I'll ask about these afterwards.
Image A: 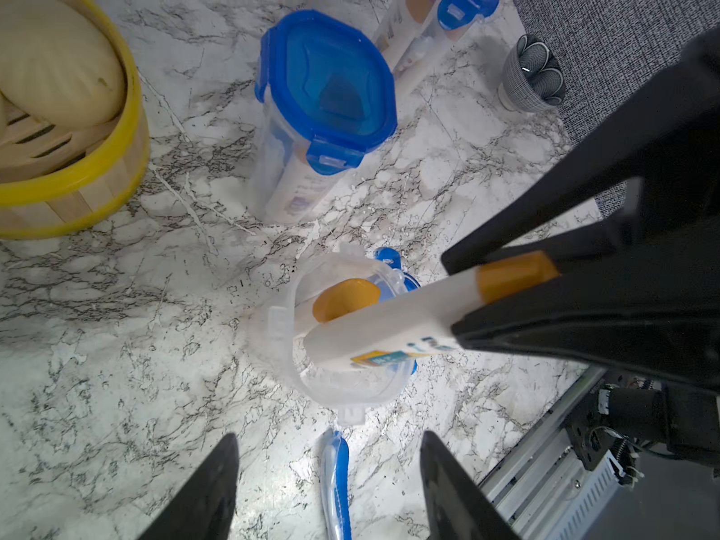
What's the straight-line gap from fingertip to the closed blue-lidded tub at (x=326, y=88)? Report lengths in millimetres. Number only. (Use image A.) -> 169
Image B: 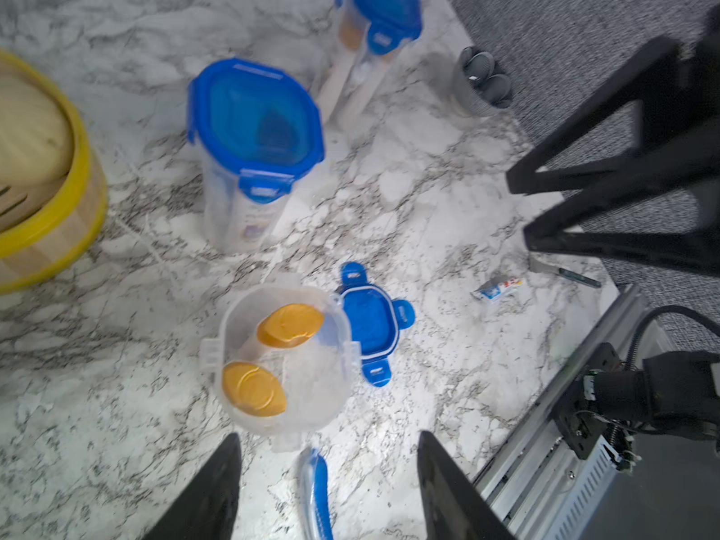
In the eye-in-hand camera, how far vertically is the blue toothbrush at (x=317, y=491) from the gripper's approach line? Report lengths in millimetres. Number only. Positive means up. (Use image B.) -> -187
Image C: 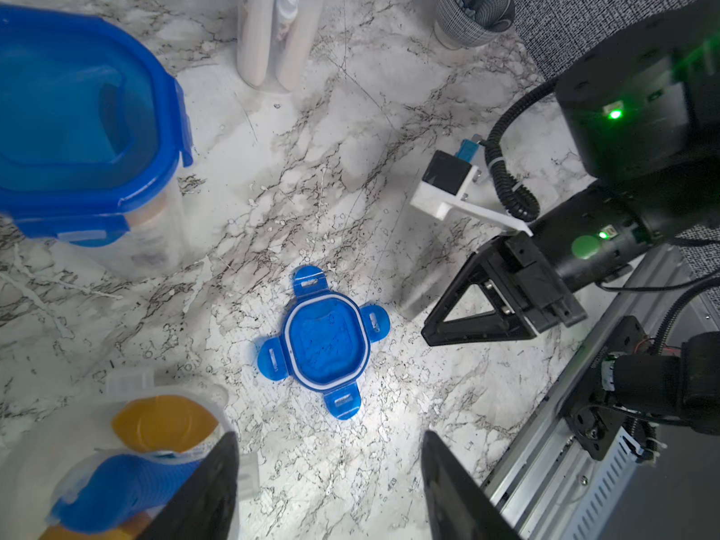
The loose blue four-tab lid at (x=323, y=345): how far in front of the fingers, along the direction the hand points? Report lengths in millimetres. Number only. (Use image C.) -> 152
